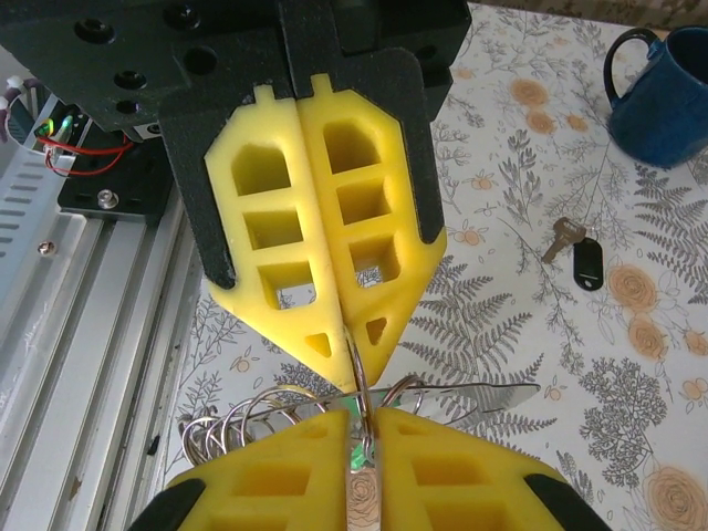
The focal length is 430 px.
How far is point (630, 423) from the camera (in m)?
0.28
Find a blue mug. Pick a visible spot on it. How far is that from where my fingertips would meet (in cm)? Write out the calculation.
Where the fingertips would meet: at (362, 429), depth ≈ 9.3 cm
Blue mug: at (664, 100), depth ≈ 35.1 cm
Forward = object depth - fingertip depth = 35.1 - 9.3 = 25.8 cm
Right of the fingertips ≈ 25.1 cm
Down from the fingertips ≈ -17.1 cm
Distance = √(forward² + right² + down²) = √(25.8² + 25.1² + (-17.1)²) = 39.9 cm
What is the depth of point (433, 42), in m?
0.11
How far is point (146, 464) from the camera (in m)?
0.24
